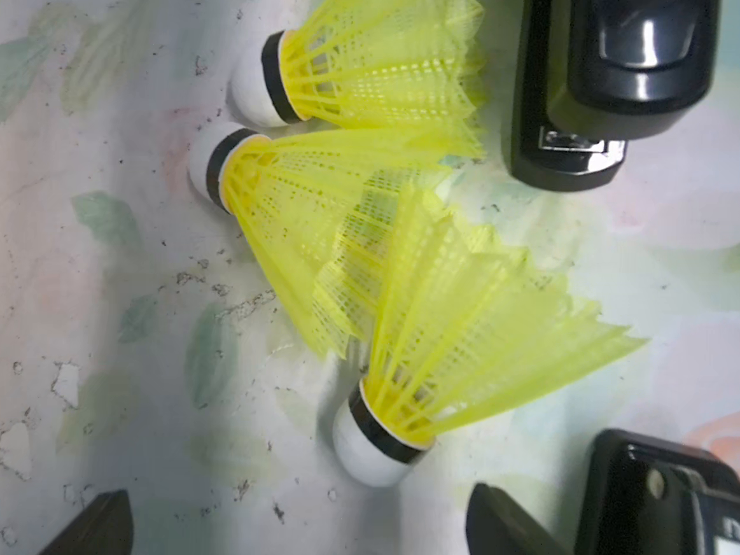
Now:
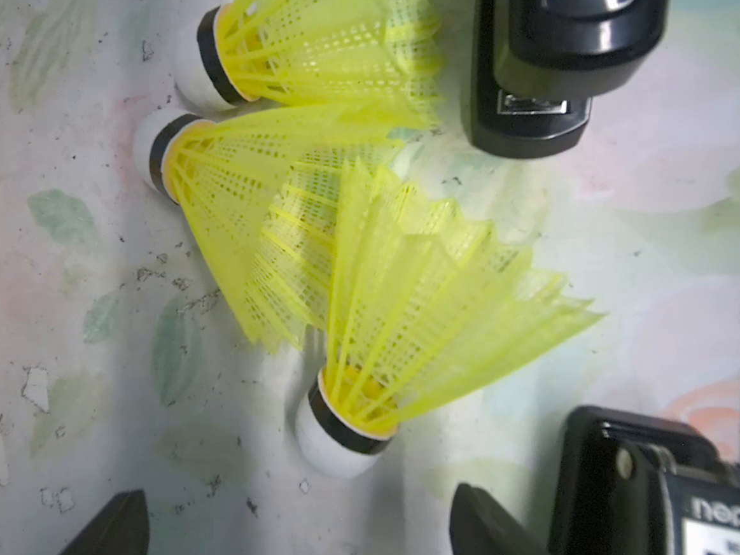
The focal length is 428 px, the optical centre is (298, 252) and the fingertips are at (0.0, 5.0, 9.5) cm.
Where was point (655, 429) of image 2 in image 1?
[680, 454]
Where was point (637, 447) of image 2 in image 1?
[668, 468]
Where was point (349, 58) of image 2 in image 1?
[415, 87]
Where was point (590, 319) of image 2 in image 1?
[637, 343]
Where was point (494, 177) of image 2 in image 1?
[531, 207]
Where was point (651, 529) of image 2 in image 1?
[684, 545]
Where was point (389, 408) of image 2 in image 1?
[432, 419]
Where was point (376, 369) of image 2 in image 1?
[427, 379]
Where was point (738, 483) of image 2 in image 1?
out of view
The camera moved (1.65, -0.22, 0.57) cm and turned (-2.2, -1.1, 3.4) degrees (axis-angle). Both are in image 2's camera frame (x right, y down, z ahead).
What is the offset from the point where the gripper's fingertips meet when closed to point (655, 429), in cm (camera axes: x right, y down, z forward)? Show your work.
Same point in image 1: (680, 454)
Lens distortion: small
Without the rotation = (680, 454) rotated by (2.2, 1.1, -3.4) degrees = (700, 415)
Parallax in x = 700 - 655 = 45 px
Pixels from centre = 700 - 298 = 402 px
Depth = (focal length * move right - pixels from centre * move ahead) / parallax = (428 * 1.65 - 402 * 0.57) / 45 = (706.2 - 229.14) / 45 = 477.06 / 45 = 10.6 cm
Right of the camera ≈ 8.9 cm
Down from the camera ≈ 4.1 cm
From the fingertips = (right, down, depth) - fingertips = (8.9, 4.1, 10.6) - (0.0, 5.0, 9.5) = (8.9, -0.9, 1.1) cm
Between the fingers? no
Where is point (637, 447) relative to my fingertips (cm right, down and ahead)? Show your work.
Same point in image 1: (668, 468)
Lens distortion: small
Without the rotation = (668, 468) rotated by (2.2, 1.1, -3.4) degrees = (688, 429)
Parallax in x = 688 - 637 = 51 px
Pixels from centre = 688 - 298 = 390 px
Depth = (focal length * move right - pixels from centre * move ahead) / parallax = (428 * 1.65 - 390 * 0.57) / 51 = (706.2 - 222.3) / 51 = 483.9 / 51 = 9.5 cm
Right of the camera ≈ 7.6 cm
Down from the camera ≈ 4.0 cm
From the fingertips = (right, down, depth) - fingertips = (7.6, 4.0, 9.5) - (0.0, 5.0, 9.5) = (7.6, -1.0, 0.0) cm
Between the fingers? no
